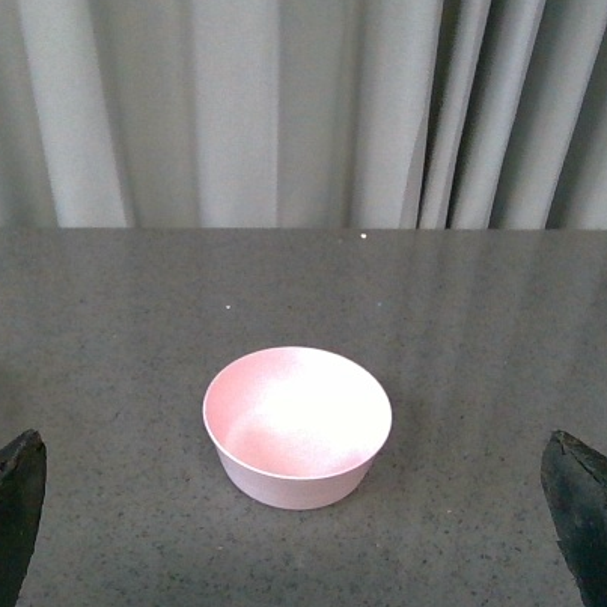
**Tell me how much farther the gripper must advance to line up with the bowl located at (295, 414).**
About 269 mm, forward only.

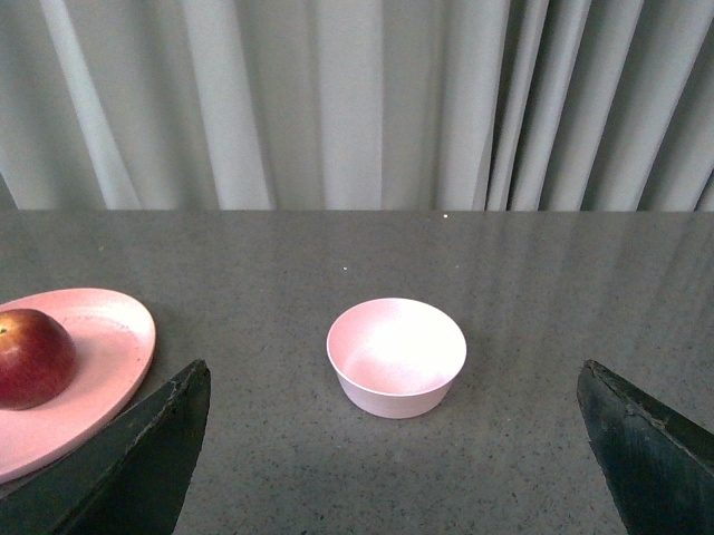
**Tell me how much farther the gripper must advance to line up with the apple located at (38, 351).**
About 203 mm, forward only.

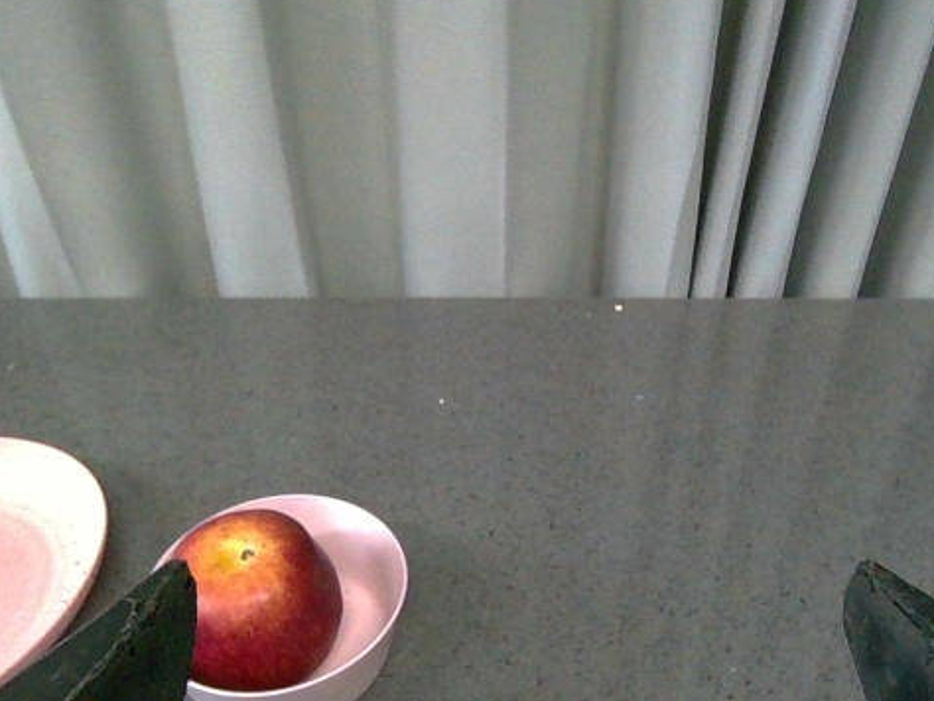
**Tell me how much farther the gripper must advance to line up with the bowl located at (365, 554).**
About 234 mm, forward only.

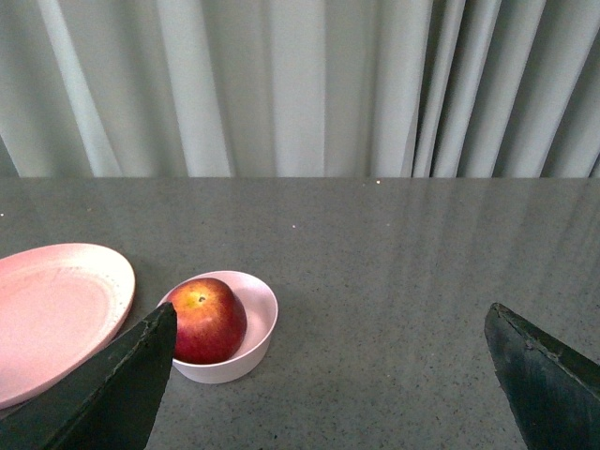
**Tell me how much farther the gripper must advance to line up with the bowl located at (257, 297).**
About 237 mm, forward only.

